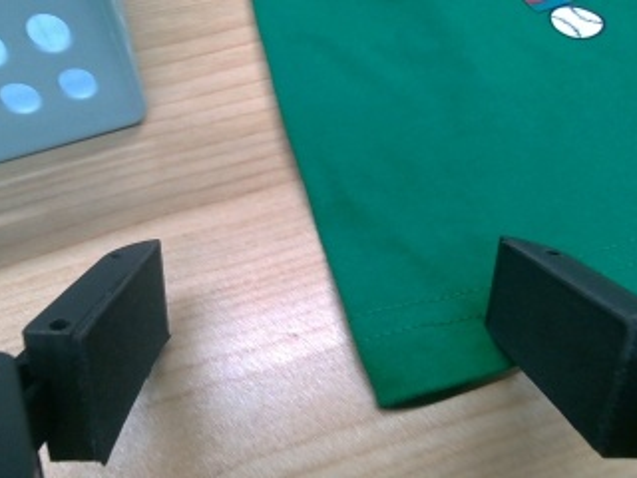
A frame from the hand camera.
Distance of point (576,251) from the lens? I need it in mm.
Roughly 107 mm.
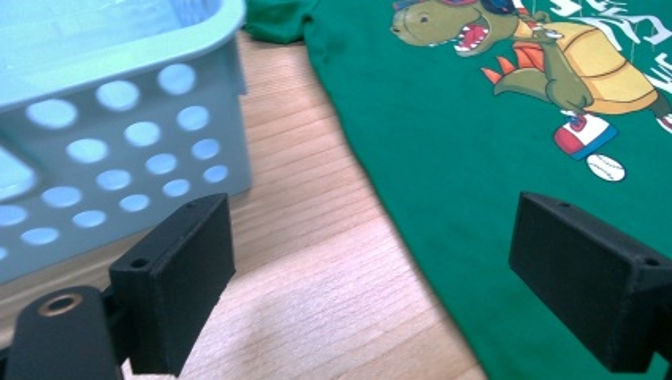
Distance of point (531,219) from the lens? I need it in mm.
Roughly 86 mm.
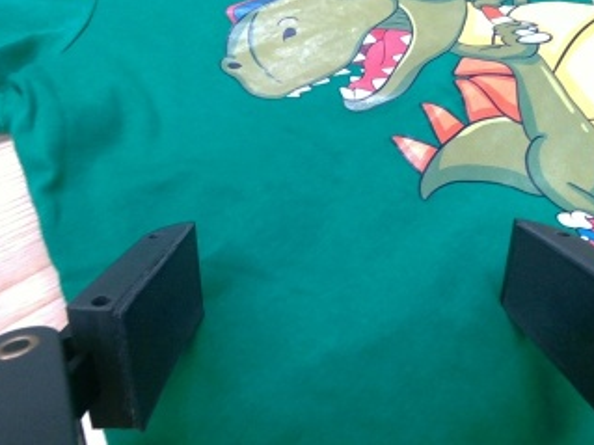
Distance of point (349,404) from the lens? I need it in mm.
Roughly 82 mm.
